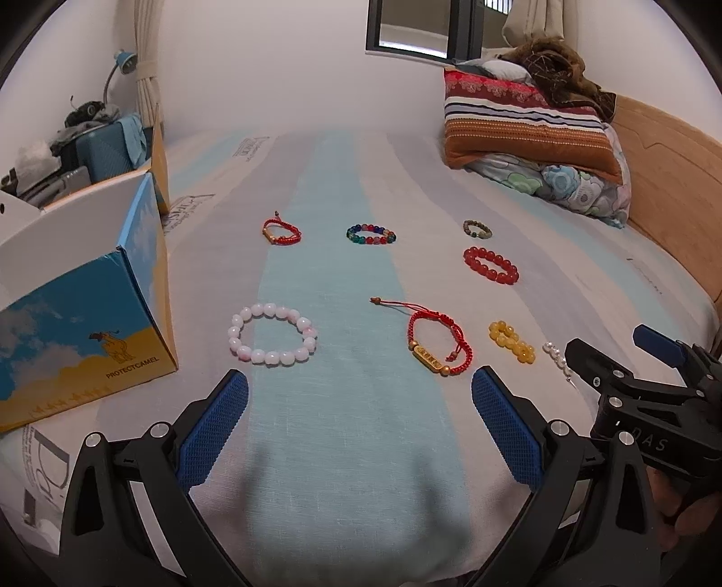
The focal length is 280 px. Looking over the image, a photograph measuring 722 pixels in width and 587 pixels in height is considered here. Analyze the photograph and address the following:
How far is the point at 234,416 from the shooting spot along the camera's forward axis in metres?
0.09

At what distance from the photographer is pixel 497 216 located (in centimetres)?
52.9

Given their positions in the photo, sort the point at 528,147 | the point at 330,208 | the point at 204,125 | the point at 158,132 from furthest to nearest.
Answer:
the point at 204,125 > the point at 528,147 > the point at 330,208 > the point at 158,132

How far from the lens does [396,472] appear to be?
153 mm

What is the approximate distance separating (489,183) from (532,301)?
64.5 cm

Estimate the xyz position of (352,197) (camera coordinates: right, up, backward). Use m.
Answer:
(-0.014, 0.195, -0.523)

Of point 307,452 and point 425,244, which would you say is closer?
point 307,452

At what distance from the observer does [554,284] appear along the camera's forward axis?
33.5 centimetres

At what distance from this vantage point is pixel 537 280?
13.26 inches

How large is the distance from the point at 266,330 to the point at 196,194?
498 mm

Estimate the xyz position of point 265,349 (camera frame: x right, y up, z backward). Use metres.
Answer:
(-0.079, -0.044, -0.219)

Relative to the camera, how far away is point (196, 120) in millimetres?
934

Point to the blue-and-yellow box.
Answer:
(85,334)

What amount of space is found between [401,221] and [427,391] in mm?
315

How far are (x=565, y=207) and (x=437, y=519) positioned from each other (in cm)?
99.8

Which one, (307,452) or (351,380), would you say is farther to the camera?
(351,380)

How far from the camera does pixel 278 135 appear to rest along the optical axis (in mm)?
966

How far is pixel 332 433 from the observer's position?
0.17 metres
